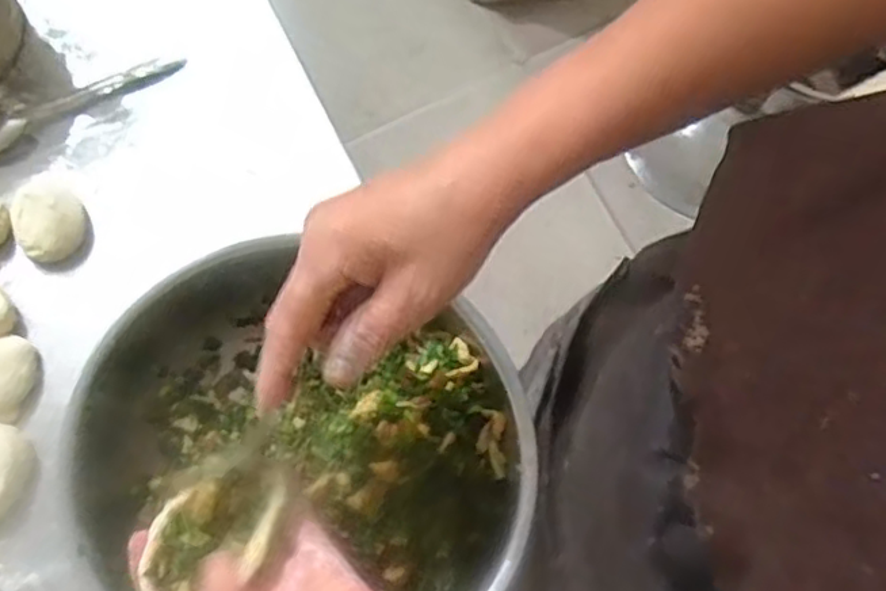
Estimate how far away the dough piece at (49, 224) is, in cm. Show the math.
Edge pixels: (49, 172), (49, 265)
Real size ≈ 6.3 cm
Size in the image = 265 - 172 = 93 px
Focal length ≈ 770 px
Depth = focal length · real size / size in the image = 770 · 6.3 / 93 = 52.2 cm
